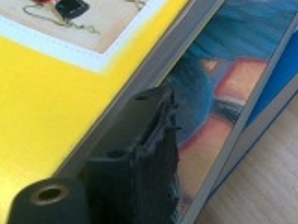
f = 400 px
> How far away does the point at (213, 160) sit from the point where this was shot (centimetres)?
10.7 centimetres.
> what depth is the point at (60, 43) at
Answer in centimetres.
11.6 centimetres.
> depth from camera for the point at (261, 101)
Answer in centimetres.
13.7 centimetres.
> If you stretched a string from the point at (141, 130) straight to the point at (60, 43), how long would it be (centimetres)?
5.0 centimetres.
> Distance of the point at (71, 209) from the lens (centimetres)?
6.6 centimetres.
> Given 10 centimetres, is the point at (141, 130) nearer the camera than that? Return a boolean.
True
